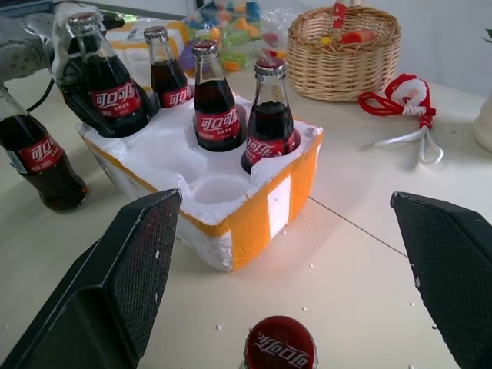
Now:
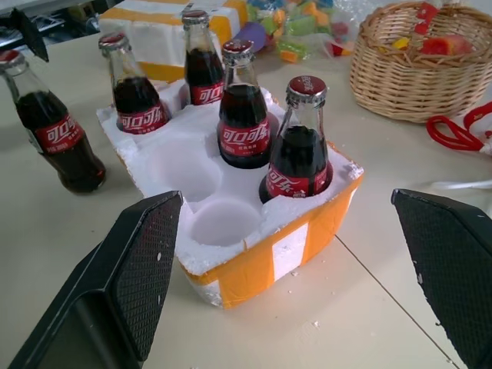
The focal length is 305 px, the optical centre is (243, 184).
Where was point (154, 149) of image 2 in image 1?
[141, 148]
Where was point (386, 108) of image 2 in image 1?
[324, 93]
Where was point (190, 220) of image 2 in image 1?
[190, 195]
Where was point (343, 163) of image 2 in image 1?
[305, 127]
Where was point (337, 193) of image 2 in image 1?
[308, 147]
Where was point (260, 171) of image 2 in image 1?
[238, 150]
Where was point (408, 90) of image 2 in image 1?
[338, 75]
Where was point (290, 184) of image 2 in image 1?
[268, 148]
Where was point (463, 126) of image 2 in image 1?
[386, 97]
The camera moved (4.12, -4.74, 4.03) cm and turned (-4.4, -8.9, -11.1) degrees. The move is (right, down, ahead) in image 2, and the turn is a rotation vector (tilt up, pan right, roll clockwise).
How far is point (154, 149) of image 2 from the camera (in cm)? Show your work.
Match in image 1: (141, 148)
Lens distortion: small
Without the rotation = (141, 148) rotated by (4.4, 8.9, 11.1) degrees = (201, 112)
Disparity in x = 201 − 154 = 47 px
Pixels from centre = 201 − 243 = -42 px
Depth = (focal length × move right − pixels from centre × move ahead) ÷ disparity = (305 × 4.12 − (-42) × 4.03) ÷ 47 = (1256.6 − (-169.26)) ÷ 47 = 1425.86 ÷ 47 = 30.3 cm
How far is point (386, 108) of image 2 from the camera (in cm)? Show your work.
Match in image 1: (324, 93)
Lens distortion: small
Without the rotation = (324, 93) rotated by (4.4, 8.9, 11.1) degrees = (400, 84)
Disparity in y = 84 − 108 = -24 px
Pixels from centre = 84 − 184 = -100 px
Depth = (focal length × move down − pixels from centre × move ahead) ÷ disparity = (305 × (-4.74) − (-100) × 4.03) ÷ (-24) = (-1445.7 − (-403)) ÷ (-24) = -1042.7 ÷ (-24) = 43.4 cm
